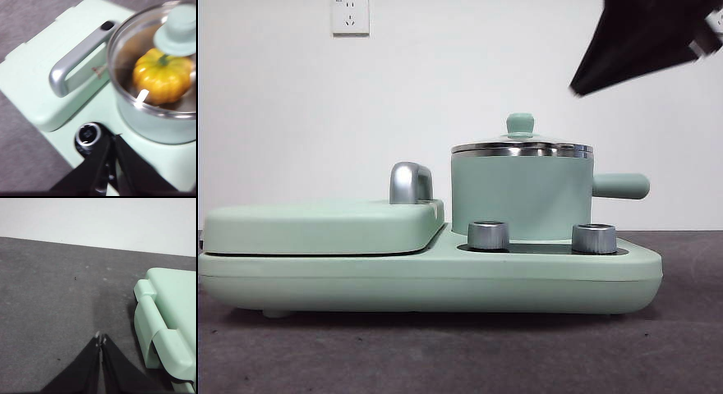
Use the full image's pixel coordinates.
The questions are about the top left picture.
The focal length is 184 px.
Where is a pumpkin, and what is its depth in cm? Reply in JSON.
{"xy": [164, 78], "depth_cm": 23.8}
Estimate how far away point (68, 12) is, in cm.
38.0
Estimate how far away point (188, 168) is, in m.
0.226
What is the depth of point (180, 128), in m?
0.193
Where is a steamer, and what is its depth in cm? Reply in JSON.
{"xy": [161, 124], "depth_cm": 19.2}
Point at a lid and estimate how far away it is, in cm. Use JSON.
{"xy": [181, 30], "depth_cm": 16.8}
